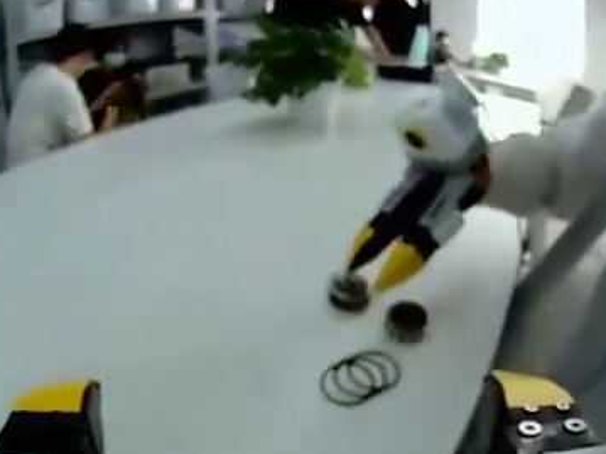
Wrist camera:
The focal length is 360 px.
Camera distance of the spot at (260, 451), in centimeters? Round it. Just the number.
22
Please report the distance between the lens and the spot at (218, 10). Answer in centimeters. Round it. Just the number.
232
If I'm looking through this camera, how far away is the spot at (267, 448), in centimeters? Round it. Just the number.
22
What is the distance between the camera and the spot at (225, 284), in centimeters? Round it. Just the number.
38
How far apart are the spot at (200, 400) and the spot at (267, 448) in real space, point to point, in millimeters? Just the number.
68
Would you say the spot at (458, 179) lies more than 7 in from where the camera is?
Yes.
